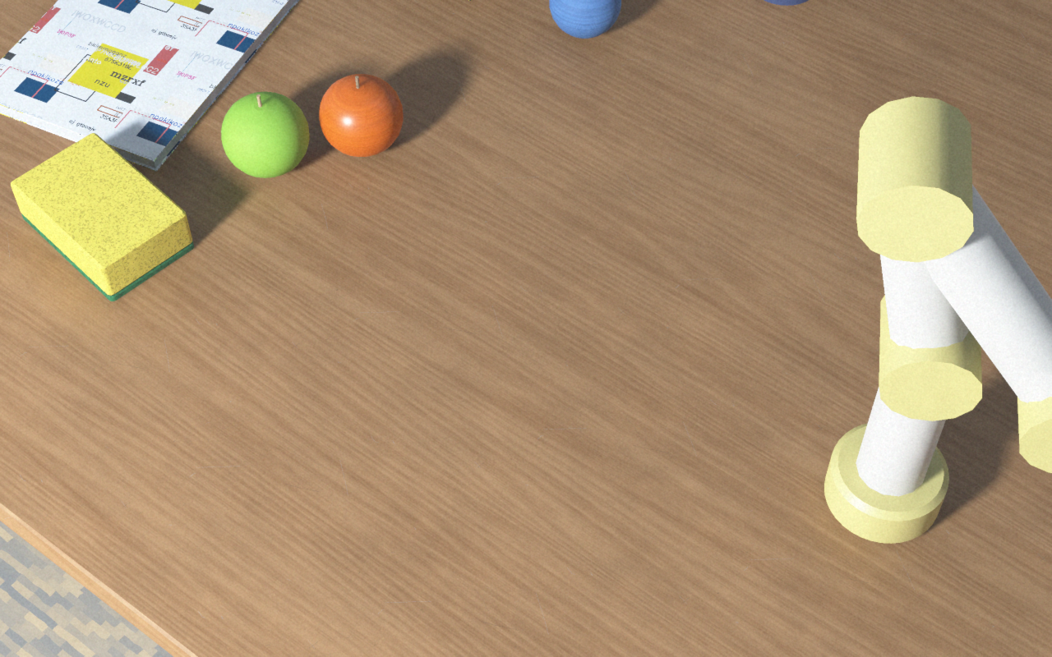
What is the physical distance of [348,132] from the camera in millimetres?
1160

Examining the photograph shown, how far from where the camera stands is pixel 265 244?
1147 millimetres

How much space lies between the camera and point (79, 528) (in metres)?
1.005

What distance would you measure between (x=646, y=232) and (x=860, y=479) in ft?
0.860

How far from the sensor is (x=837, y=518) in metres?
1.002

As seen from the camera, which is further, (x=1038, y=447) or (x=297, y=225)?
(x=297, y=225)

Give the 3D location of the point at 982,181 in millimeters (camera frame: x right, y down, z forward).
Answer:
(337, -109, 1184)

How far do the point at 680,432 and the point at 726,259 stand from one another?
0.503ft

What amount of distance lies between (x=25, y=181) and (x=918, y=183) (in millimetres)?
658

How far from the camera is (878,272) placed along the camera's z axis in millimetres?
1131

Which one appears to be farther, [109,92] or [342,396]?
[109,92]

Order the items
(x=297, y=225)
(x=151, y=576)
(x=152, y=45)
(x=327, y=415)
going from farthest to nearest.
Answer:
(x=152, y=45) > (x=297, y=225) > (x=327, y=415) > (x=151, y=576)

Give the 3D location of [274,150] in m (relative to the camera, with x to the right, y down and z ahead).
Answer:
(-0.180, -0.127, 1.146)

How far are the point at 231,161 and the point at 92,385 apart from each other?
20.1 cm

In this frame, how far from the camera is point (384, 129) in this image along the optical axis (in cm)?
116.5

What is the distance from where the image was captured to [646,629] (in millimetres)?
962

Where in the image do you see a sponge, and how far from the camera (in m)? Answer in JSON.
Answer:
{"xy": [103, 216], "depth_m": 1.112}

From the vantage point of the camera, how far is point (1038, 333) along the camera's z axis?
816mm
